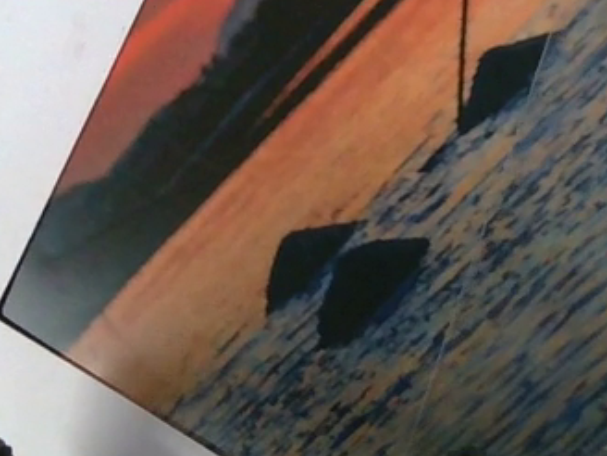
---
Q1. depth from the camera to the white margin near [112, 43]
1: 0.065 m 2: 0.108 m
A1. 2: 0.108 m

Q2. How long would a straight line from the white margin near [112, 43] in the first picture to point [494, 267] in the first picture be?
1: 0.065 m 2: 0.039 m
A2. 1: 0.065 m

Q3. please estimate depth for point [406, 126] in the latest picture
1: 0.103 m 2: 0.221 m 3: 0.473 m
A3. 1: 0.103 m

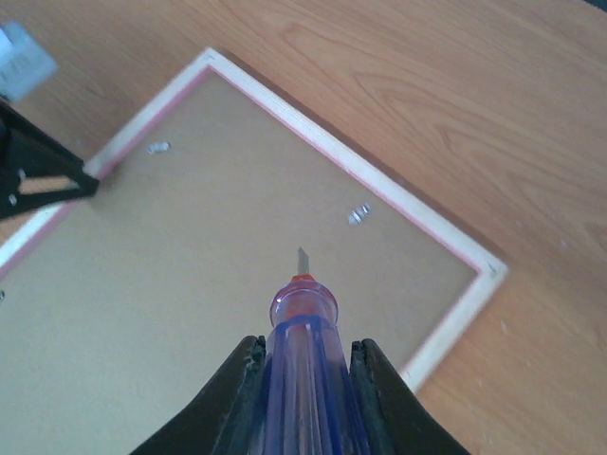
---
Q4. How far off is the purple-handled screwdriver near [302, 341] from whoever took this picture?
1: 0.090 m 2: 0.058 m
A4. 1: 0.090 m

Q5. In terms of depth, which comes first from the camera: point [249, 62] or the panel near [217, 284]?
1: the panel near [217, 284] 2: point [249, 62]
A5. 1: the panel near [217, 284]

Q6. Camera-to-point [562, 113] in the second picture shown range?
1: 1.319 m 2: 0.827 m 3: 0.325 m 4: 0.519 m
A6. 3: 0.325 m

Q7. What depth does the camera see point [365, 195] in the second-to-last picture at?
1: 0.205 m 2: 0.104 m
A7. 2: 0.104 m

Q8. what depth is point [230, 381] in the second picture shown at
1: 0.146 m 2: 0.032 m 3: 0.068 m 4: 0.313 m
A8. 3: 0.068 m

